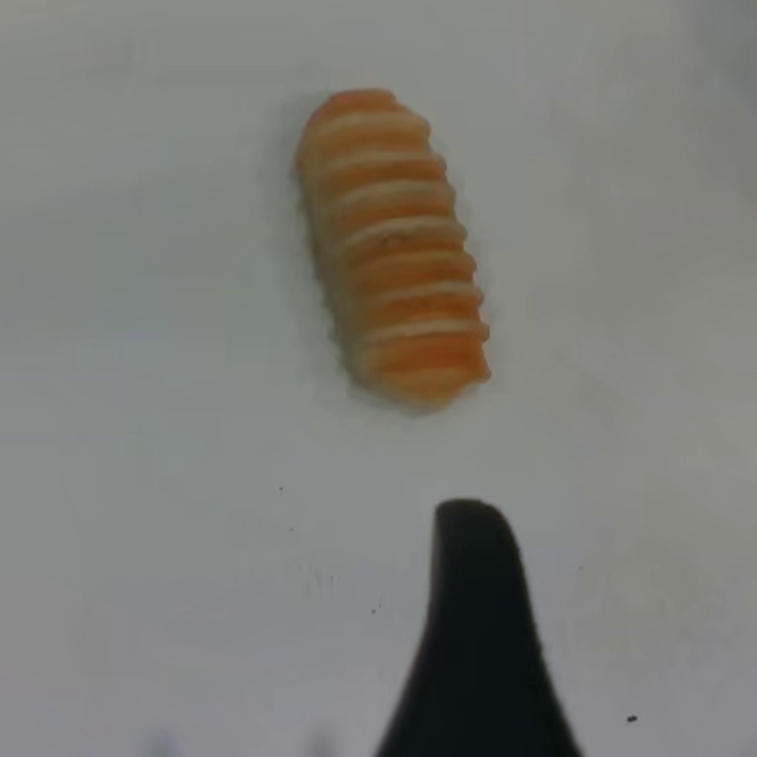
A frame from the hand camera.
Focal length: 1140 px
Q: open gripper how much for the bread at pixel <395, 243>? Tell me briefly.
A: The bread at pixel <395, 243> measures 6.8 cm across.
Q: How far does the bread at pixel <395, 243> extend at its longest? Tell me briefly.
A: The longest visible dimension of the bread at pixel <395, 243> is 14.8 cm.
